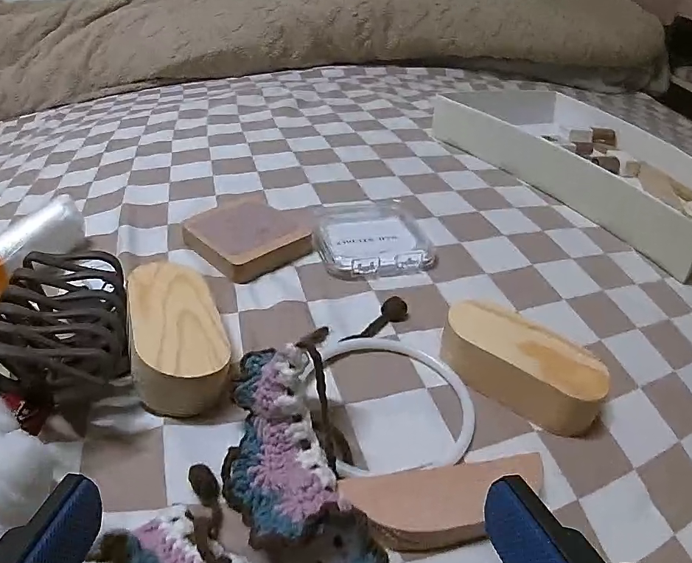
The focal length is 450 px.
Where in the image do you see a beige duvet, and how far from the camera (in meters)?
(255, 33), 0.712 meters

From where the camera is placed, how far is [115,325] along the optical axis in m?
0.180

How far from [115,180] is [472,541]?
1.331 feet

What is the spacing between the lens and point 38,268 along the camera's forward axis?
18.8cm

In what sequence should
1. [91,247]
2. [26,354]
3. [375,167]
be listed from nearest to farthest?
[26,354], [91,247], [375,167]

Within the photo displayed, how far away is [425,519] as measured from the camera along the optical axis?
0.444 ft

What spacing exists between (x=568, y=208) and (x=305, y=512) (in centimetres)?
35.8

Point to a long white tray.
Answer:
[586, 188]

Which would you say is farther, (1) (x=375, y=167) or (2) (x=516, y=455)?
(1) (x=375, y=167)

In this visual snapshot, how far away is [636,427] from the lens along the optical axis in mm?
184

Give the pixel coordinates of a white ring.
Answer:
[439, 402]

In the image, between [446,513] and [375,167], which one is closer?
[446,513]

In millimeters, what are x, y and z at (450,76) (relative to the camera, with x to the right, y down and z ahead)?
(196, -377, 760)

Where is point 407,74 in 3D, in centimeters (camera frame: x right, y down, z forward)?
(11.6, -37.1, 75.3)

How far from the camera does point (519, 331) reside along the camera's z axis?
204mm

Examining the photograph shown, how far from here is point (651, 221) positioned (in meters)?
0.308

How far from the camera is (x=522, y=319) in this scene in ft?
0.696

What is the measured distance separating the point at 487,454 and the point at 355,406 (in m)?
0.061

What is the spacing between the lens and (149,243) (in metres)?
0.299

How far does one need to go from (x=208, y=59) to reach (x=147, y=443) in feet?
2.404

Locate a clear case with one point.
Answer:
[376,243]
